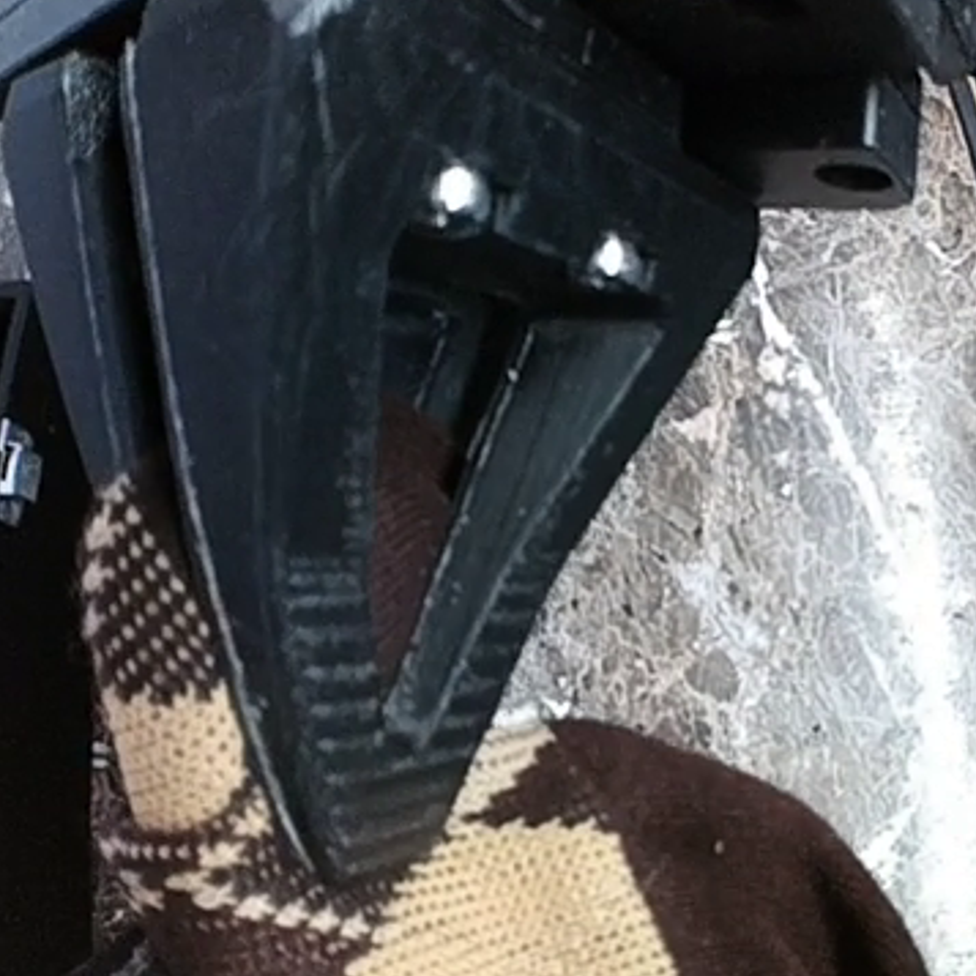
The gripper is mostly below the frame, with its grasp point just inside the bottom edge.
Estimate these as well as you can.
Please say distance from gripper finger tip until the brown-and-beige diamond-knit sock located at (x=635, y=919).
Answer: 0.7 cm
